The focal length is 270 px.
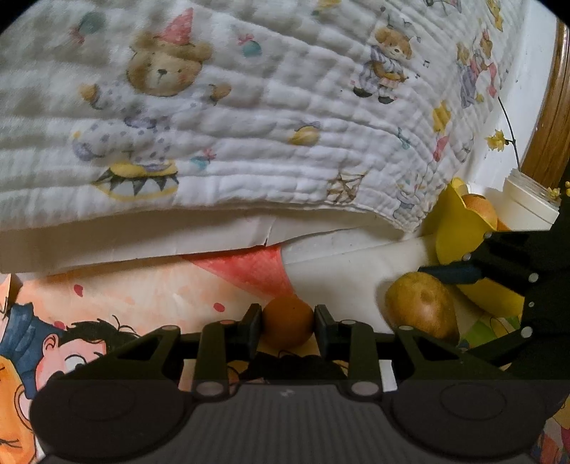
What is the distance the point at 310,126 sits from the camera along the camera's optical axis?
0.416ft

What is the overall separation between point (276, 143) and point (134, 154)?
0.224ft

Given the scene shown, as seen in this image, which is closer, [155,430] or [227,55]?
[155,430]

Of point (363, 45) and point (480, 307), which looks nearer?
point (363, 45)

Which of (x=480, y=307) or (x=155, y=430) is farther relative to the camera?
(x=480, y=307)

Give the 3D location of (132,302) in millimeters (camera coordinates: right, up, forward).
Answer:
(-96, -33, 140)

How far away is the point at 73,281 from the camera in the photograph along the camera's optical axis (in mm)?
126

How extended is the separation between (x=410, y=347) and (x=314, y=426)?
0.153 ft

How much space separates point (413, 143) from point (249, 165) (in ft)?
0.42

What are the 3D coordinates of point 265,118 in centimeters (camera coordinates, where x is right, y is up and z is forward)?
(-1.0, 6.0, 11.1)

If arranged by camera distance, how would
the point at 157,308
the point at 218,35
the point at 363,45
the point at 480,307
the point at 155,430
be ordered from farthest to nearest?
the point at 480,307 > the point at 157,308 > the point at 363,45 > the point at 218,35 > the point at 155,430

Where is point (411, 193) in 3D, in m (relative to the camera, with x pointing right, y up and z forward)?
(0.107, 0.047, 0.208)

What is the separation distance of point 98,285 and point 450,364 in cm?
18.3

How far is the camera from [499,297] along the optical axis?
215mm

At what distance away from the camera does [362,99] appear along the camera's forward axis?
0.13 m

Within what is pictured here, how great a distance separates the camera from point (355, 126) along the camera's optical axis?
0.14 m

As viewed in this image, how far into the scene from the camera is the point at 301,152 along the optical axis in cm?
13.5

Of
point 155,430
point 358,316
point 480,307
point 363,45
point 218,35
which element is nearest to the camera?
point 155,430

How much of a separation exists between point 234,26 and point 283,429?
129 mm

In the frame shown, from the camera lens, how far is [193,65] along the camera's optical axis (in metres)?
0.08

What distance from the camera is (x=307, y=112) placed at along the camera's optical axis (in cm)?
12.1

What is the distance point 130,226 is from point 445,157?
9.95 inches

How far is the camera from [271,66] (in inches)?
3.76
